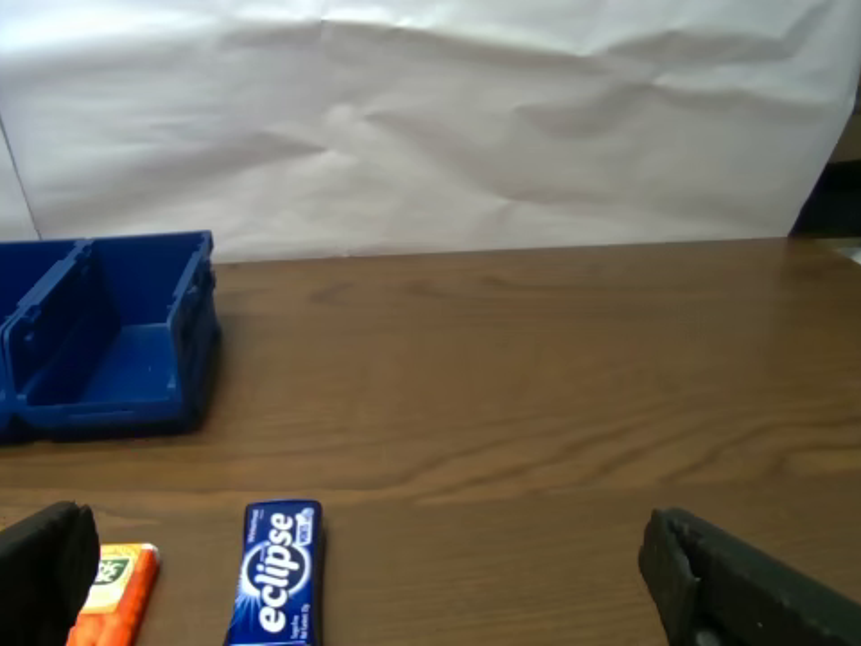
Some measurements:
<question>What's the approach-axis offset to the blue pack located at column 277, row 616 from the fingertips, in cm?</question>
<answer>8.2 cm</answer>
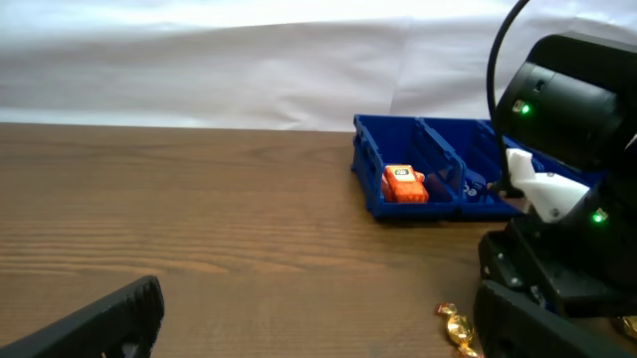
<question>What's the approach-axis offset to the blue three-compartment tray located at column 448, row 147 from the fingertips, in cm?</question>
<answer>31.6 cm</answer>
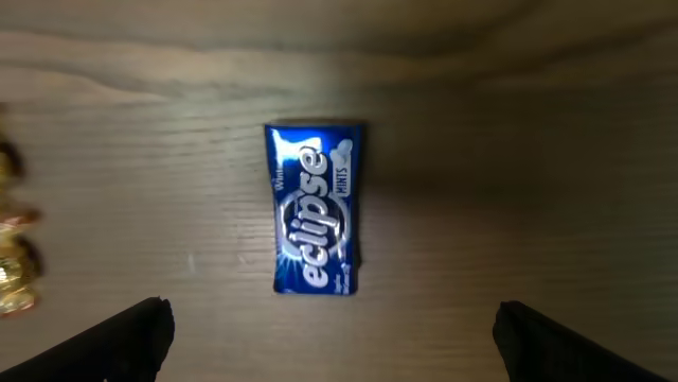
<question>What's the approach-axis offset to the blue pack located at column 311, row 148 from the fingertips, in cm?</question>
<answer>5.8 cm</answer>
